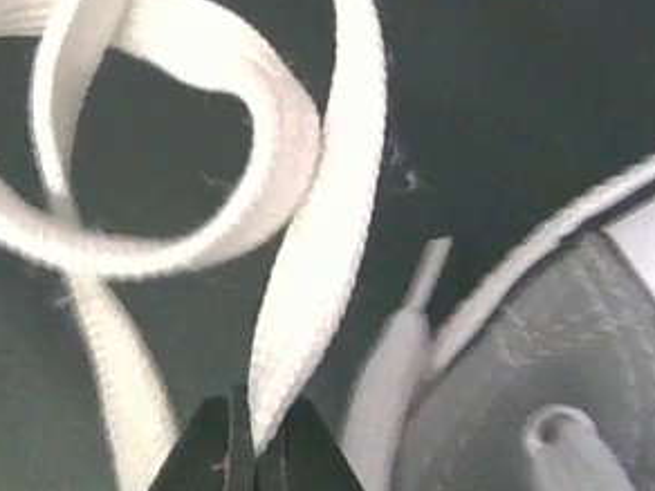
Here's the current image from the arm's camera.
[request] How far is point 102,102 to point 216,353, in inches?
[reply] 2.5 inches
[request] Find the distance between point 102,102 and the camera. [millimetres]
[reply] 192 millimetres
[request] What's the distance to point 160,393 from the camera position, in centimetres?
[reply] 17.4 centimetres
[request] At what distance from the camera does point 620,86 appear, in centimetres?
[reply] 17.1 centimetres
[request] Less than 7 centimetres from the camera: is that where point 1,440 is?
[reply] No
